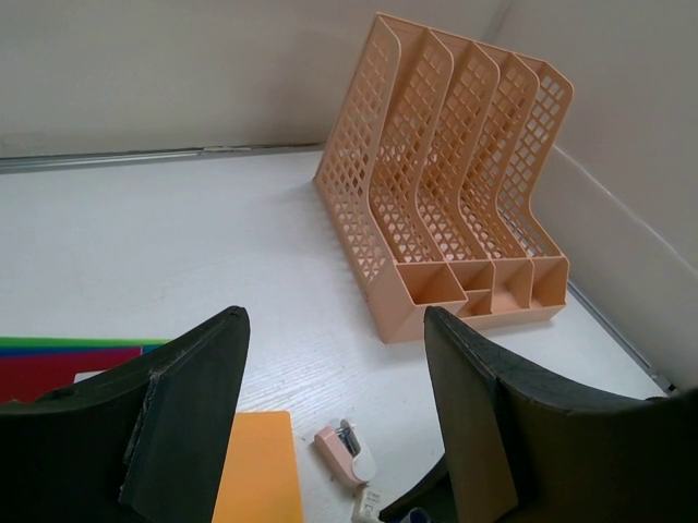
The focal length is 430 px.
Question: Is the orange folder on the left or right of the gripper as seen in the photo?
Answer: left

